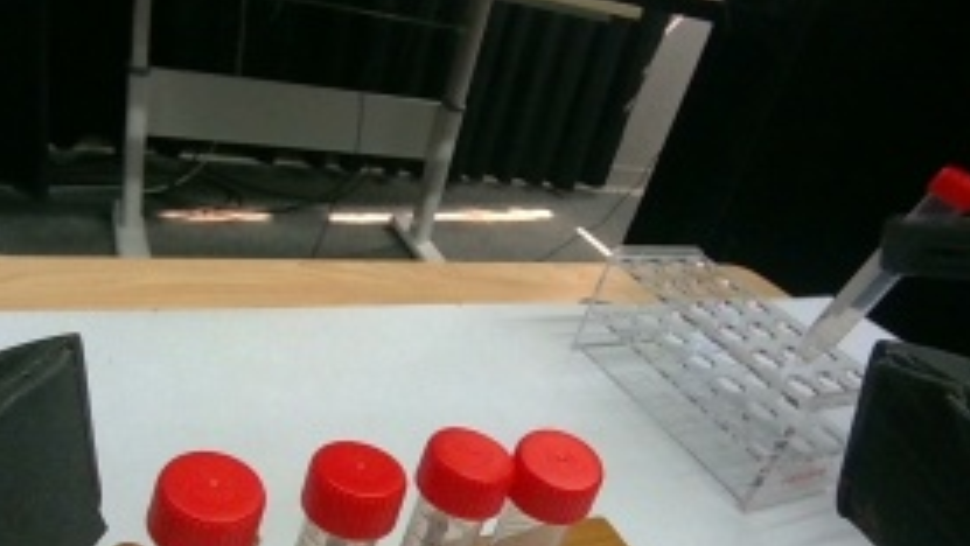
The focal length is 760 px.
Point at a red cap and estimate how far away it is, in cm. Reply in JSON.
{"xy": [208, 502], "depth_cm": 14.1}
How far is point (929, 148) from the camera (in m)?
1.16
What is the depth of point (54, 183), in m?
1.93
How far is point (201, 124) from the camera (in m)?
1.71
